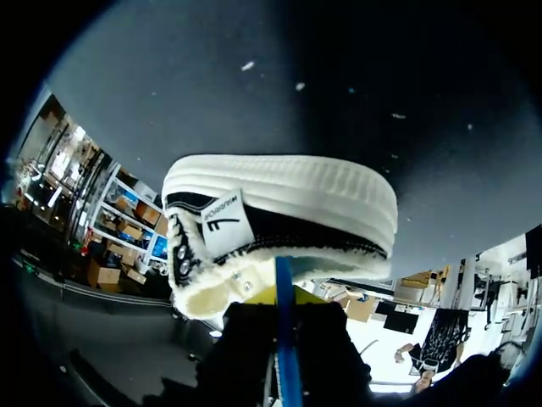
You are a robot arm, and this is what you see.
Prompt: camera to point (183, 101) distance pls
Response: 76 millimetres.

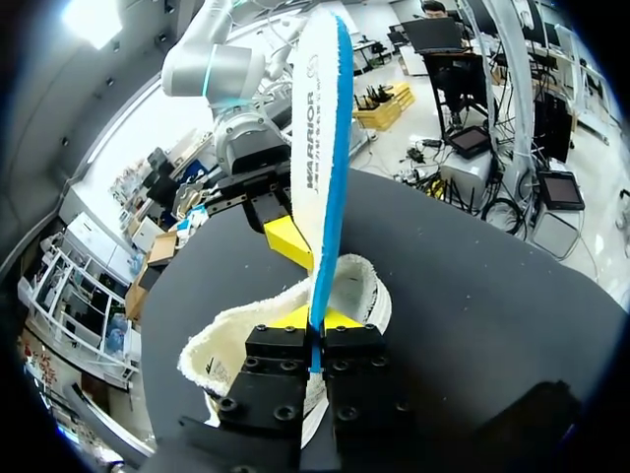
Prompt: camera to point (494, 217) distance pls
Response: 750 millimetres.

